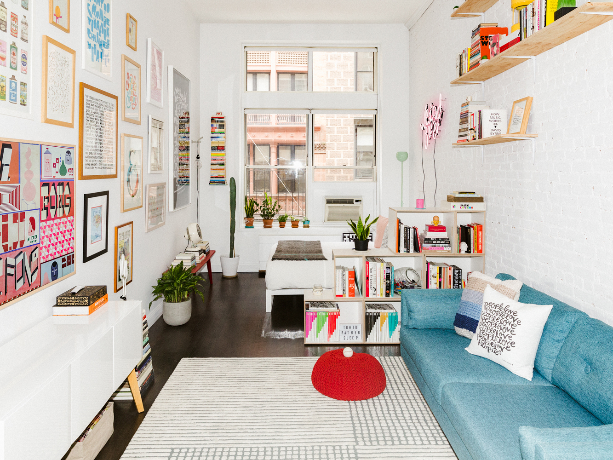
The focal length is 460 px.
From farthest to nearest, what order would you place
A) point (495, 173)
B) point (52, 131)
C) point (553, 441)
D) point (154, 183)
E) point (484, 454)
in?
1. point (154, 183)
2. point (495, 173)
3. point (52, 131)
4. point (484, 454)
5. point (553, 441)

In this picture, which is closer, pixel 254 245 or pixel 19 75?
pixel 19 75

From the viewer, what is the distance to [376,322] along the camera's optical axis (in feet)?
12.6

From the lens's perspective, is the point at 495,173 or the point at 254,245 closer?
the point at 495,173

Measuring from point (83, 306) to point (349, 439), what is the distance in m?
1.60

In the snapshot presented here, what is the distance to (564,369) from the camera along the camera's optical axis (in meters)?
2.17

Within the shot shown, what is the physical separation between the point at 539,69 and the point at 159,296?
11.5 ft

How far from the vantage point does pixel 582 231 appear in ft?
8.37

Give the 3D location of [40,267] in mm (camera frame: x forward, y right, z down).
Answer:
(2477, -1394, 199)

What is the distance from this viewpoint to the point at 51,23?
2.58 meters

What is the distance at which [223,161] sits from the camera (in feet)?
22.0

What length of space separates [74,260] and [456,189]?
138 inches

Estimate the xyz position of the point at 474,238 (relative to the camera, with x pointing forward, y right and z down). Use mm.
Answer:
(3869, 1418, 68)

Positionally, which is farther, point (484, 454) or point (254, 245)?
point (254, 245)

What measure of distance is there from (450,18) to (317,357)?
377 centimetres

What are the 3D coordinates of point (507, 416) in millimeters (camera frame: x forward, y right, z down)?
(1931, 847, 790)

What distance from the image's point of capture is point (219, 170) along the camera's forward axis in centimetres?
670

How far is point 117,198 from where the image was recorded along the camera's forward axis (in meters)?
3.59

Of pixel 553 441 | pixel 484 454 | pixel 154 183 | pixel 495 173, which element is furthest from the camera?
pixel 154 183

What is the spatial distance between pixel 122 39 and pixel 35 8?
134cm

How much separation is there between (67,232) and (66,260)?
16 cm

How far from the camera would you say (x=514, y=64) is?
3223mm

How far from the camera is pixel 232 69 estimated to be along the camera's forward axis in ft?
22.1
